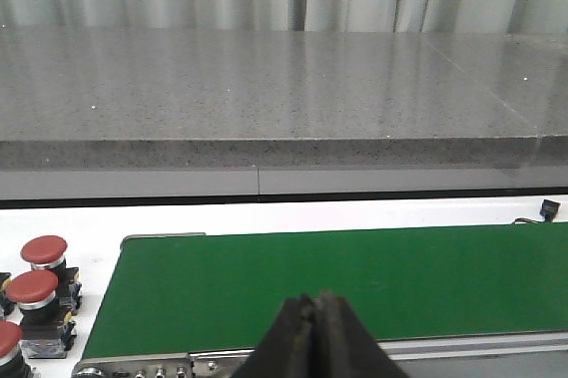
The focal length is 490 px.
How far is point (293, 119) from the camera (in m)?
0.677
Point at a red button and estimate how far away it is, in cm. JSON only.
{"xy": [43, 249], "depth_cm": 44.9}
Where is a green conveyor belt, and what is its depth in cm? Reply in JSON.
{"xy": [189, 293], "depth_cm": 40.9}
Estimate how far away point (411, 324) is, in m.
0.384
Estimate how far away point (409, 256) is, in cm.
46.0
